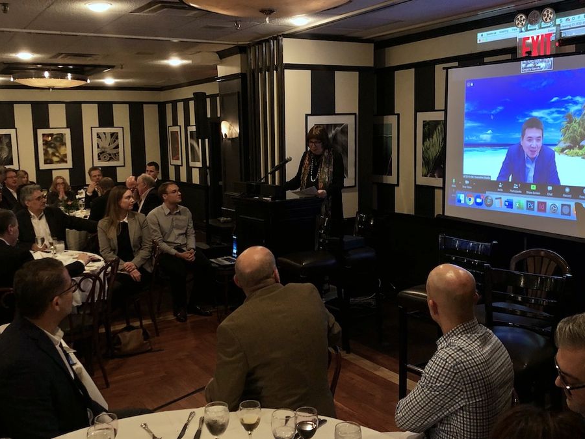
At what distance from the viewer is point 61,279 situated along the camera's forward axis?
93.8 inches

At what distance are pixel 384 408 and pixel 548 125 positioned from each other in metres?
2.76

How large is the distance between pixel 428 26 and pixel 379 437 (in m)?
5.03

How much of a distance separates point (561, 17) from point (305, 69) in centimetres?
265

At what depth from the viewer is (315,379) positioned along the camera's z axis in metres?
2.41

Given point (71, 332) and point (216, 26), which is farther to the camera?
point (216, 26)

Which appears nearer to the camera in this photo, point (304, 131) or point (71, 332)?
point (71, 332)

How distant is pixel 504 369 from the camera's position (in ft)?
7.26

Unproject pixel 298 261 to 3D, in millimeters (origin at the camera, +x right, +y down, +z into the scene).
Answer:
(47, 364, 5117)

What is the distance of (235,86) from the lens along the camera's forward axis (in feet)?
24.3

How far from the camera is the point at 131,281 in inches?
216

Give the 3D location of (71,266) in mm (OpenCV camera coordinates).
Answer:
(-1744, 369, 4549)

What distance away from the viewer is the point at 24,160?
12218 millimetres

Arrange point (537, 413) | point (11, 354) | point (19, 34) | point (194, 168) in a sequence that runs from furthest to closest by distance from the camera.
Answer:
point (194, 168) → point (19, 34) → point (11, 354) → point (537, 413)

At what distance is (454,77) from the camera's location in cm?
581

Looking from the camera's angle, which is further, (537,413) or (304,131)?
(304,131)

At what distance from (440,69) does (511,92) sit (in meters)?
1.11

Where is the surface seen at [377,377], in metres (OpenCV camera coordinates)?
(0.66, 1.23, 4.56)

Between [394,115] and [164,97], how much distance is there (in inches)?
315

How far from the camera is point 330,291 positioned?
6.76m

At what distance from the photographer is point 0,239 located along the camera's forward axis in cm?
398

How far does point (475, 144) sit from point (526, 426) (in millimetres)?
4812

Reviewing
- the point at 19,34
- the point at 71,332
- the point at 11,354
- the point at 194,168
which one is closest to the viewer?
the point at 11,354
